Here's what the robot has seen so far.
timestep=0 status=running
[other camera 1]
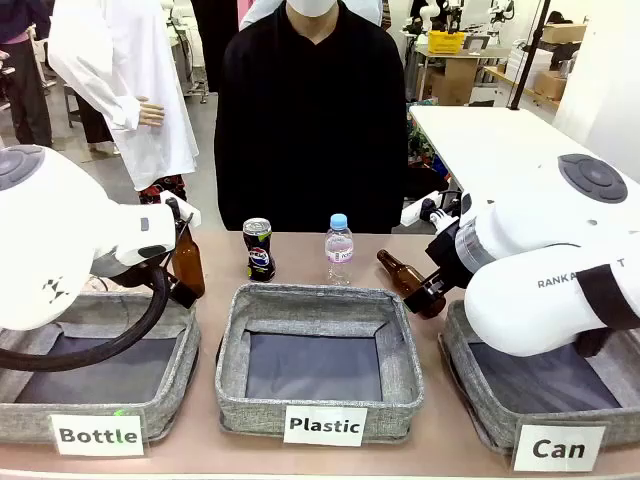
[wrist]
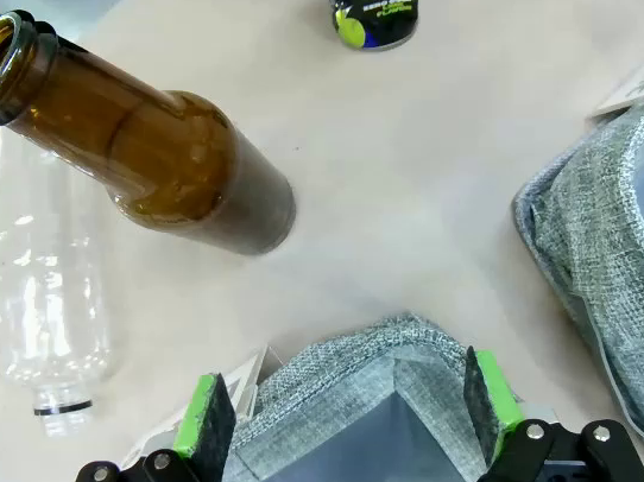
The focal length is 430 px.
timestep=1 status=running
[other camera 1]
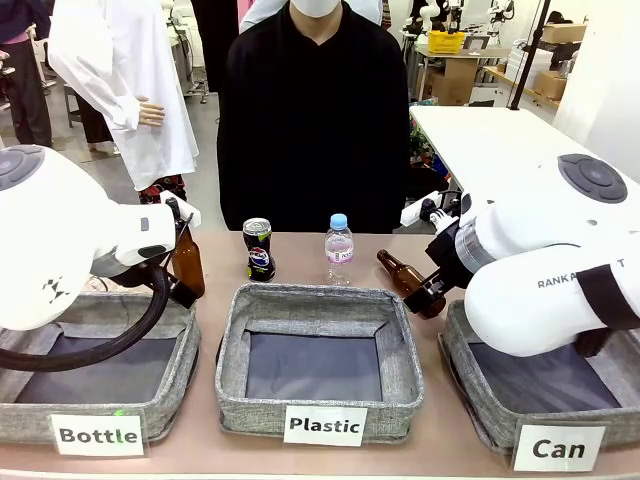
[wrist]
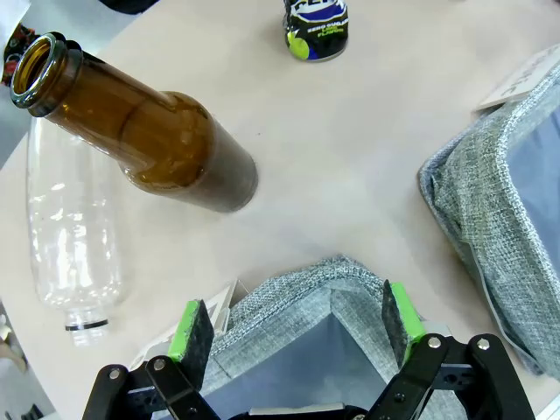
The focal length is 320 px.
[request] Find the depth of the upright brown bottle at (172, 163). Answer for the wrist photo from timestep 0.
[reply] 5.4 inches
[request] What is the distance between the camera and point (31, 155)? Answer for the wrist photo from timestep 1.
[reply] 11.9 inches
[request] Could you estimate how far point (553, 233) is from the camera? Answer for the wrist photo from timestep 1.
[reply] 7.8 inches
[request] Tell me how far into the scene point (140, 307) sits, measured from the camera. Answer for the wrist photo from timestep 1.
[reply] 10.3 inches
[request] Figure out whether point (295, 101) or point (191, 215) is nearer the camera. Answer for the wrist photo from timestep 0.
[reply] point (191, 215)
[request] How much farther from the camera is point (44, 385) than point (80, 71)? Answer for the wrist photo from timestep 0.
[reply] 6.8 inches
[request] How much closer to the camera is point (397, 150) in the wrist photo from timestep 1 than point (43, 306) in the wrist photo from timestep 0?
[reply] 1.6 inches
